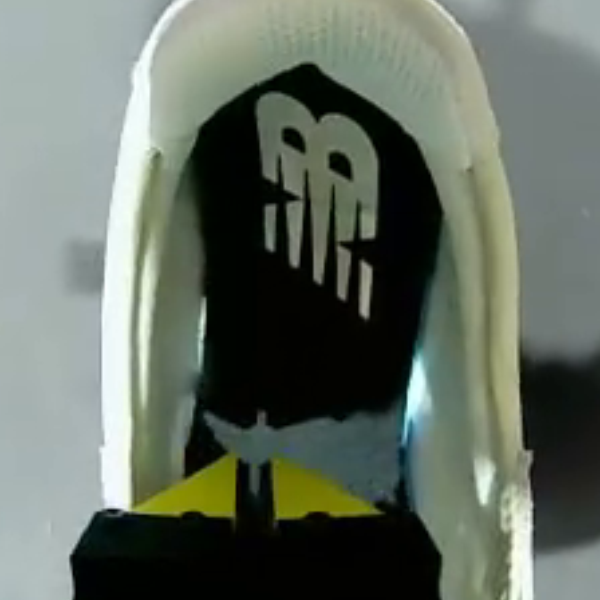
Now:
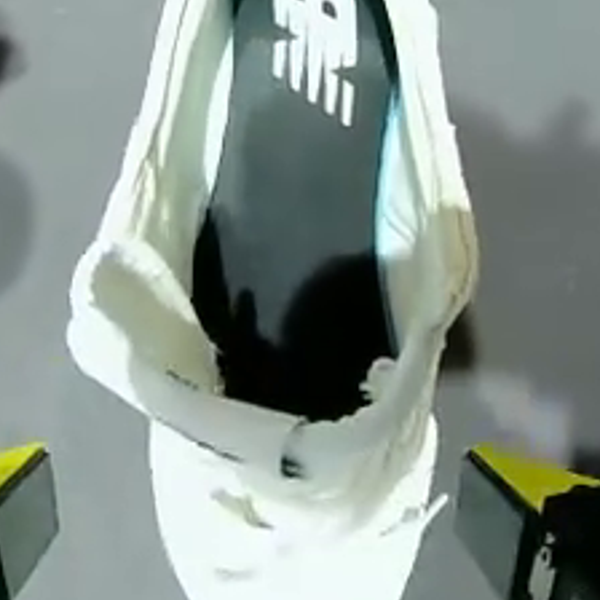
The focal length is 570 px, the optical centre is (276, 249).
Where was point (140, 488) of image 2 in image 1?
out of view
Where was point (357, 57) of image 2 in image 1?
[379, 228]
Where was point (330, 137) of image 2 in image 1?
[344, 329]
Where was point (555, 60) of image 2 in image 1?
[587, 148]
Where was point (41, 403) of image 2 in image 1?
[31, 565]
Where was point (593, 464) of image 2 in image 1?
out of view
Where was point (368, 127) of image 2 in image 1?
[384, 313]
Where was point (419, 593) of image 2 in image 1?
out of view
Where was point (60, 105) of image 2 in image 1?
out of view
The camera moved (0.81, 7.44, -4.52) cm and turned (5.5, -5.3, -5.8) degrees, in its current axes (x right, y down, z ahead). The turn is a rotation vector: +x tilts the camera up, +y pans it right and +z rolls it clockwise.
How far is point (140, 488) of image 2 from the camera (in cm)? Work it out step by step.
Match in image 1: out of view, so can't triangulate
Estimated depth ≈ 23.8 cm
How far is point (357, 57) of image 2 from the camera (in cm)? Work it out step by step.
Match in image 1: (379, 228)
Lens distortion: too large to triangulate
Estimated depth ≈ 18.1 cm
